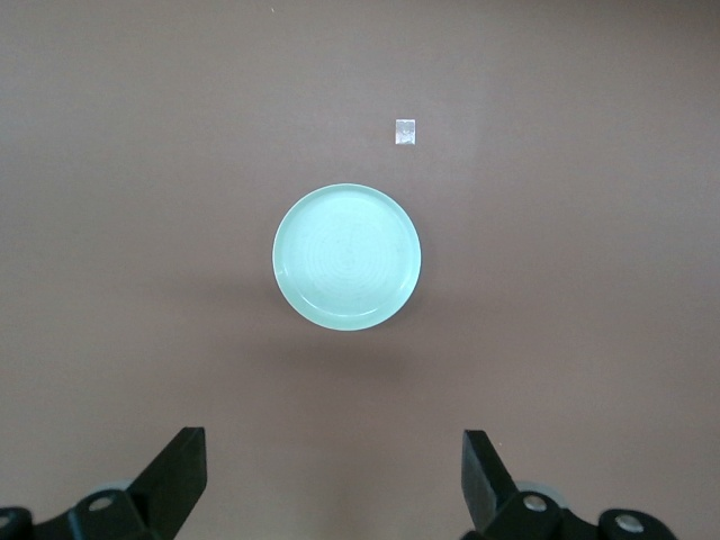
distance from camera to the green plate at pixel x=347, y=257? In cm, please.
The camera is 56.0 cm from the green plate at pixel x=347, y=257.

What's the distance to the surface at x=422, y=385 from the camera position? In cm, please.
About 59.2 cm.

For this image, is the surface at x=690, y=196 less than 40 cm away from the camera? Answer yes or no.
No.

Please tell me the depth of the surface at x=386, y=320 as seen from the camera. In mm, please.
Looks like 575 mm.

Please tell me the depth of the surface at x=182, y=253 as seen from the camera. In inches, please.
About 21.9 in from the camera.

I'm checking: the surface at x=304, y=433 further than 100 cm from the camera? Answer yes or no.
No.

